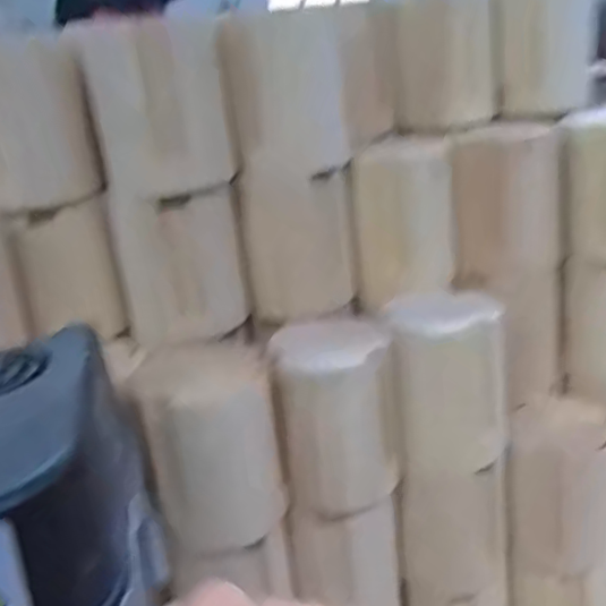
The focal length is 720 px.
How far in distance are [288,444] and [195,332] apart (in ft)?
0.314

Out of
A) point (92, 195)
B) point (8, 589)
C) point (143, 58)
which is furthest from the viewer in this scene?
point (92, 195)

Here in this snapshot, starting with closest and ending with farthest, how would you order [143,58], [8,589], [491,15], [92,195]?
[8,589]
[143,58]
[92,195]
[491,15]

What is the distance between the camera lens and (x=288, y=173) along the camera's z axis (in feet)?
1.589

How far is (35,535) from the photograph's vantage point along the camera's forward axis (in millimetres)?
225

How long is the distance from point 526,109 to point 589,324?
181 mm

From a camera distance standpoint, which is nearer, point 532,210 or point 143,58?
point 143,58

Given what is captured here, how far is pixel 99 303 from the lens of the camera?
0.499 m

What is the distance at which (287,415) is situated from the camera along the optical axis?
0.430 m

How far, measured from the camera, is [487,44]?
553mm

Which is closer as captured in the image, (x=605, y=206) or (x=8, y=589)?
(x=8, y=589)

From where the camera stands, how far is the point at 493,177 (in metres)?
0.491

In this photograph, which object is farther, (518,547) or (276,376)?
(518,547)

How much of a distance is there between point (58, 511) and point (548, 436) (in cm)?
34.6

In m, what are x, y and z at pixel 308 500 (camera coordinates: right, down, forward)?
(0.004, 0.123, 0.449)

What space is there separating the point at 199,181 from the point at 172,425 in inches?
6.03

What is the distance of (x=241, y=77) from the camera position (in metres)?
0.449

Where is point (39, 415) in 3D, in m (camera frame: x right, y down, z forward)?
(-0.097, 0.041, 0.265)

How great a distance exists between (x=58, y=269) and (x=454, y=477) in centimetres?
29.5

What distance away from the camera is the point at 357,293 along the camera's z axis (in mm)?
520

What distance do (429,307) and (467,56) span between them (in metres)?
0.205

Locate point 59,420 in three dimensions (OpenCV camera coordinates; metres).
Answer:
(-0.087, 0.042, 0.258)

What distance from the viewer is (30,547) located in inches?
8.78
